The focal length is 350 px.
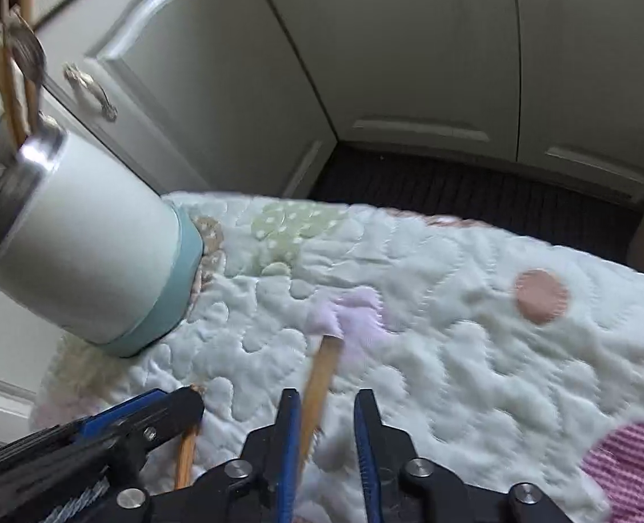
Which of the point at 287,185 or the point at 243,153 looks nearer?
the point at 243,153

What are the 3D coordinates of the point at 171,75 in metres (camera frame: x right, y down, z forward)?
(-0.228, -0.297, 0.456)

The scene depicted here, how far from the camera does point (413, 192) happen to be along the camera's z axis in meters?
0.816

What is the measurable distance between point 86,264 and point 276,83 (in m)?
0.641

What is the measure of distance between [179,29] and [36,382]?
1.839ft

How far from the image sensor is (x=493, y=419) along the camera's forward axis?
4.39 inches

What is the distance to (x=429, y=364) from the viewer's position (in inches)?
5.15

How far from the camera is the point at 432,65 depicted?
591mm

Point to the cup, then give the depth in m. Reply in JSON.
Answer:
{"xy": [90, 242], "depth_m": 0.141}

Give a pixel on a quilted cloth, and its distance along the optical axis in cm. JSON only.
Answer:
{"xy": [490, 363], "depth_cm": 12.2}

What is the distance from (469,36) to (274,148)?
0.450m

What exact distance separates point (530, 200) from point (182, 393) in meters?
0.798

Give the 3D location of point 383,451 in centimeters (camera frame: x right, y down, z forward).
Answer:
(1.6, 5.0, 8.3)

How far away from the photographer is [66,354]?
0.223 meters

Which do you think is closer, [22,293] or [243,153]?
[22,293]

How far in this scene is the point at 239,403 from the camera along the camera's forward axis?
0.151m

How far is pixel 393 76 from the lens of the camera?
0.659 metres

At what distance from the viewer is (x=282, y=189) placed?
76.6 centimetres

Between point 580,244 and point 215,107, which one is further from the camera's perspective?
point 580,244
